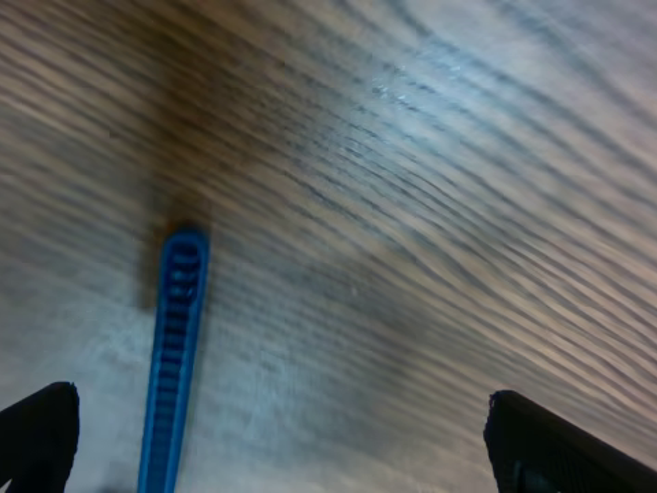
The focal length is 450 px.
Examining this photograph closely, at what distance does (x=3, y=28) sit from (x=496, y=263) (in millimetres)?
129

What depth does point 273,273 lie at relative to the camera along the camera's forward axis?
11.4 cm

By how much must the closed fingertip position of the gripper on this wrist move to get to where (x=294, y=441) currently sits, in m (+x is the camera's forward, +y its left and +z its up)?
(0.037, 0.000, -0.024)

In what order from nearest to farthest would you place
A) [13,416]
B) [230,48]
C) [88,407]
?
1. [13,416]
2. [230,48]
3. [88,407]

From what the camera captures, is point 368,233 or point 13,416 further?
point 368,233

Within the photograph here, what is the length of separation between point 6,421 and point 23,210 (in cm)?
5.5

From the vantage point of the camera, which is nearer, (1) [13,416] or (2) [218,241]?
(1) [13,416]

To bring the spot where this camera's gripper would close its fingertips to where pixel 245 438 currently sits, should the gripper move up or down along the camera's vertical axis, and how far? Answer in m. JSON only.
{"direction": "down", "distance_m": 0.023}

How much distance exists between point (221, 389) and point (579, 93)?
0.386ft

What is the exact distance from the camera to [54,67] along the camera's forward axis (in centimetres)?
9.3

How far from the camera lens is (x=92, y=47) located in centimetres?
9.3

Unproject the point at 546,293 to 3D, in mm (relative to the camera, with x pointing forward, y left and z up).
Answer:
(125, -58, -13)

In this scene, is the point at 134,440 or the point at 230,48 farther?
the point at 134,440

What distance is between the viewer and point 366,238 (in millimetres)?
114

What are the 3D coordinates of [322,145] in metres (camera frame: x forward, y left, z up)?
(0.106, 0.002, 0.024)

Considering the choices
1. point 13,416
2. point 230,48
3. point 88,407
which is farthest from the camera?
point 88,407

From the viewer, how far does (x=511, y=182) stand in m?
0.114

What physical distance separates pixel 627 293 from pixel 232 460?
12.2cm

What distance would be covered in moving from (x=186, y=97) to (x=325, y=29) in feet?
0.113

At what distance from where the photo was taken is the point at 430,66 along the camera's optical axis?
0.338ft

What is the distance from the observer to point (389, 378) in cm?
12.8

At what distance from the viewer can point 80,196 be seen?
10.2 centimetres

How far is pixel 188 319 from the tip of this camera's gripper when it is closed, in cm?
3.5

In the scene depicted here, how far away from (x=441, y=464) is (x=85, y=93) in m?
0.143

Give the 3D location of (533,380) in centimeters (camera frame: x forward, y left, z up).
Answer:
(13.3, -5.8, -3.9)

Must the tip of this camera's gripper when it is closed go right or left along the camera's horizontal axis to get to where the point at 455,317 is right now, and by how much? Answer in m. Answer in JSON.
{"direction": "right", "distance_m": 0.044}

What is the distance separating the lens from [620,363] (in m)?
0.135
